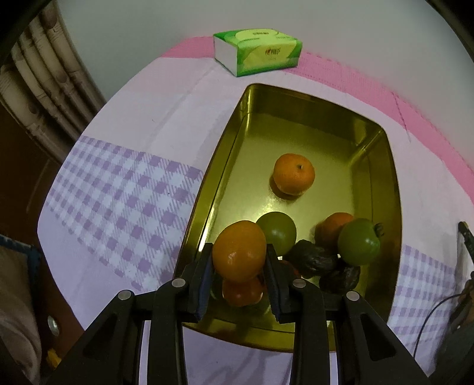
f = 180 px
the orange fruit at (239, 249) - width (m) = 0.031
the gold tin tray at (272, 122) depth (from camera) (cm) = 20.7
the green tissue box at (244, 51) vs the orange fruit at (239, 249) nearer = orange fruit
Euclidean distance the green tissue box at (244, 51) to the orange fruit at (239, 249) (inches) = 10.7
